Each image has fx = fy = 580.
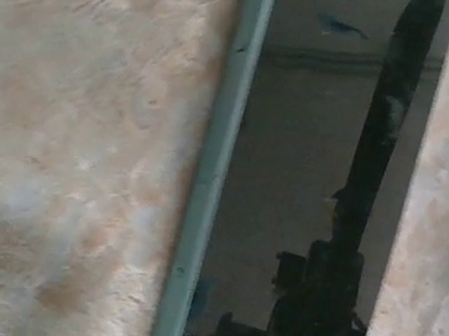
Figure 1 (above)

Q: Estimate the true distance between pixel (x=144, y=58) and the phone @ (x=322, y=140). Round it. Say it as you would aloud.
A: Two inches.
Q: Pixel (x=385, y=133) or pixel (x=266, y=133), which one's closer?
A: Pixel (x=266, y=133).
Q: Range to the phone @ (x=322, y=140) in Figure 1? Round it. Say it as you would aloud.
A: Five inches.
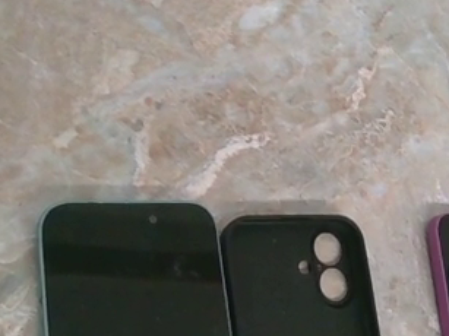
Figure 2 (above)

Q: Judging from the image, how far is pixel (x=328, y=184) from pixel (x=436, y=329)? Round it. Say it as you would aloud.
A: Four inches.
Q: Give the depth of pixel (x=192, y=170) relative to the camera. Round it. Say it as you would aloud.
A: Ten inches.
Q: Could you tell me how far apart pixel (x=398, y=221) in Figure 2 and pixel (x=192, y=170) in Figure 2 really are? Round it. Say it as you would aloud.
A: Five inches.
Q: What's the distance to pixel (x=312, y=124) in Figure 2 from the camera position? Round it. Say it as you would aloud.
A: Twelve inches.
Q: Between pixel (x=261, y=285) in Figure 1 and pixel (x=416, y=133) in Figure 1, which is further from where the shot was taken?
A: Pixel (x=416, y=133) in Figure 1.
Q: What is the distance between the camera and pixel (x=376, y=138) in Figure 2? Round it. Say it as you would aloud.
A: Thirteen inches.
